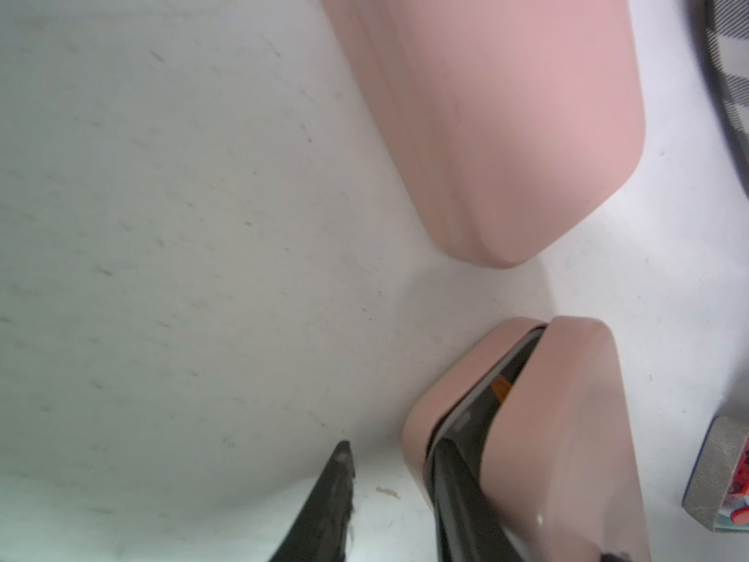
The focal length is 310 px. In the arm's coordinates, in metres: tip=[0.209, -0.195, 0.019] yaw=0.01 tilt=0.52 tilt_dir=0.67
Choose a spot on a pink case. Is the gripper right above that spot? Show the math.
Pink case: pixel (501, 88)
Spot straight below the gripper: (394, 449)
Offset right in the picture ≈ 0.021 m
Offset up in the picture ≈ 0.095 m
Picture right, in the arm's axes = (cos(yaw), sin(yaw)) = (cos(0.01), sin(0.01)) = (1.000, 0.010)
Picture up, in the arm's axes = (-sin(yaw), cos(yaw)) = (-0.010, 1.000)
Move = offset right · picture right + offset up · picture up = 0.021 · (1.000, 0.010) + 0.095 · (-0.010, 1.000) = (0.020, 0.095) m
Target = tip + move = (0.209, -0.195) + (0.020, 0.095) = (0.229, -0.100) m
Length of the move = √(0.020² + 0.095²) = 0.097 m
Lined up (within 0.02 m)? 0.097 ≥ 0.02, so no
